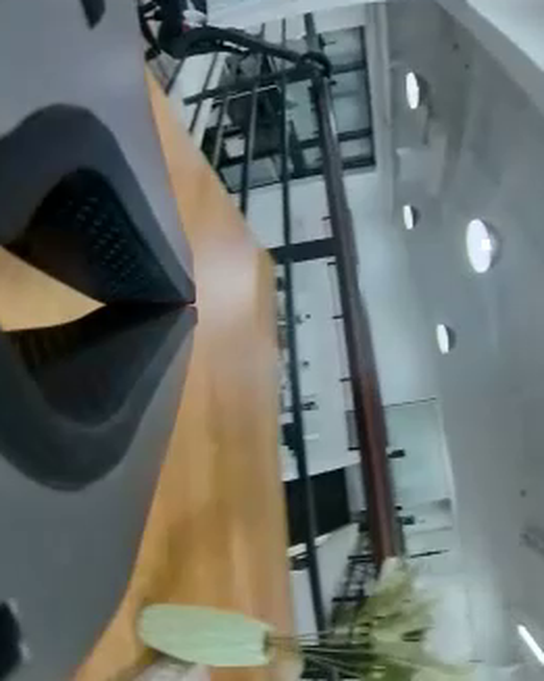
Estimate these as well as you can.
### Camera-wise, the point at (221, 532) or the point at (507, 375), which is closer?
The point at (221, 532)

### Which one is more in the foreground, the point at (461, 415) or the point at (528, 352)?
The point at (528, 352)

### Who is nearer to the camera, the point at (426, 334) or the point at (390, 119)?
The point at (390, 119)

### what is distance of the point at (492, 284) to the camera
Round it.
About 4.8 m

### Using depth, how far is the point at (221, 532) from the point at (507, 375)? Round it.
About 6.4 m

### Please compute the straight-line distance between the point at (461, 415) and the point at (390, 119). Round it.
About 6.1 m

